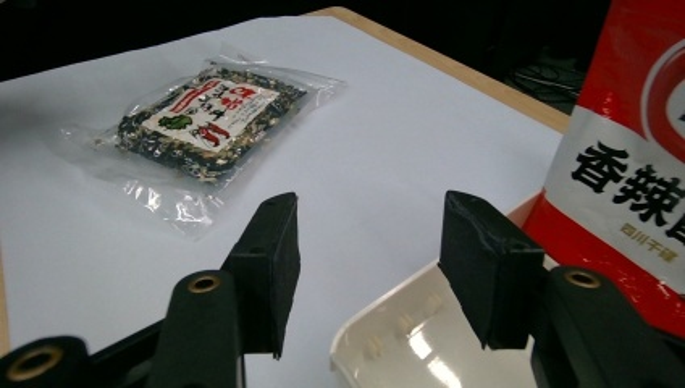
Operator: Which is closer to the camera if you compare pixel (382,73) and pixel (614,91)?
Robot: Pixel (614,91)
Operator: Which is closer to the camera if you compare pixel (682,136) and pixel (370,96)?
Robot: Pixel (682,136)
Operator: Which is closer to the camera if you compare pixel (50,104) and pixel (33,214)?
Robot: Pixel (33,214)
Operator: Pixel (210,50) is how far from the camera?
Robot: 20.3 inches
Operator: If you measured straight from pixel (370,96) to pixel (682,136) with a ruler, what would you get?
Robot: 12.3 inches
